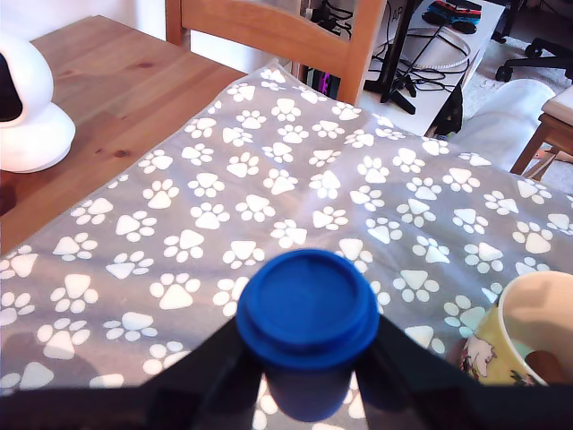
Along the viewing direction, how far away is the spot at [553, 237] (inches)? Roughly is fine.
14 inches, roughly.
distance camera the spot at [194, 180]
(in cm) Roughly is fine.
About 38 centimetres.
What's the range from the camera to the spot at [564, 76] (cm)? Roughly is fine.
223 centimetres from the camera.
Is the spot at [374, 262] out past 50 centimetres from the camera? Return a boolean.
false
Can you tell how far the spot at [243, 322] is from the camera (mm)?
Its depth is about 93 millimetres.
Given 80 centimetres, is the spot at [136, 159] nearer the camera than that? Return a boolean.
true
